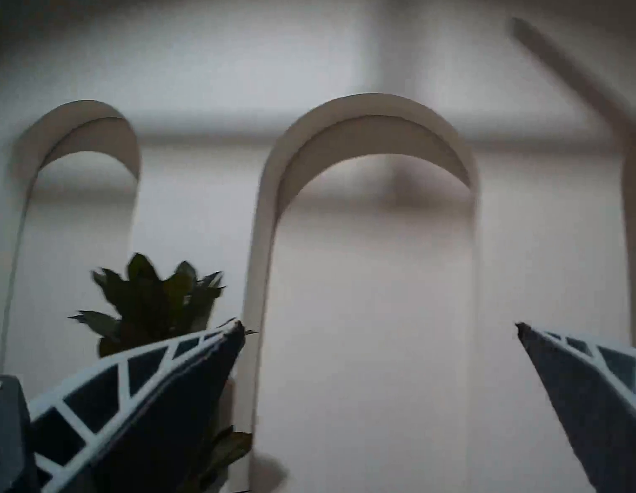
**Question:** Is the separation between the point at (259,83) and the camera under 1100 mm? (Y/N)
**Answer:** N

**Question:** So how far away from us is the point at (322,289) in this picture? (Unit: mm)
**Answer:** about 1583 mm

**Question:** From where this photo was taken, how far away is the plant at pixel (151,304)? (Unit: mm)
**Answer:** about 1179 mm

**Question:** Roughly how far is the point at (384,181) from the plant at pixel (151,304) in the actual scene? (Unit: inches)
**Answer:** about 36.6 in

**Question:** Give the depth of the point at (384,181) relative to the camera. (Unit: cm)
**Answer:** about 159.8 cm

